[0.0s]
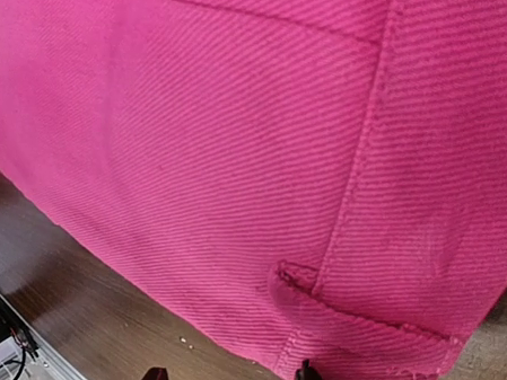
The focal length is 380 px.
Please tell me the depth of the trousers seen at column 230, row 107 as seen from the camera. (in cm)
8.5
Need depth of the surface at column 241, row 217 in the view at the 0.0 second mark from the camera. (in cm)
9.7
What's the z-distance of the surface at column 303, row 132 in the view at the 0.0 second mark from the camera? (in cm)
7.6
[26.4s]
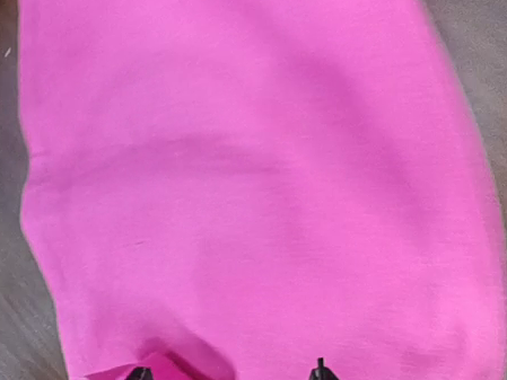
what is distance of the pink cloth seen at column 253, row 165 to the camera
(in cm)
18.2
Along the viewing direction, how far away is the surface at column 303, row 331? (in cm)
18.3
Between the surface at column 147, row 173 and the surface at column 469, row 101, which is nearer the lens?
surface at column 469, row 101
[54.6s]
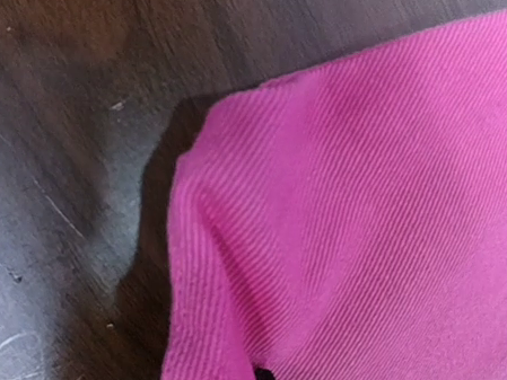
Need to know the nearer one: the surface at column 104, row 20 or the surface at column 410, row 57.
surface at column 104, row 20
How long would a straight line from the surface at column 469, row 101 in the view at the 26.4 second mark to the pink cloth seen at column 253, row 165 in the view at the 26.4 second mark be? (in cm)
10.8
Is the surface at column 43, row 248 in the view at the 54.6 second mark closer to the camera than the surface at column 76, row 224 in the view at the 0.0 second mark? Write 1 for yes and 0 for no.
1
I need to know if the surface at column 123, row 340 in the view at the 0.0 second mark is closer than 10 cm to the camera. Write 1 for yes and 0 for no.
0
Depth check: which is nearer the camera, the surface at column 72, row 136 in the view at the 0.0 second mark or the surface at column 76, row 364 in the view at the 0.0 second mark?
surface at column 72, row 136 in the view at the 0.0 second mark
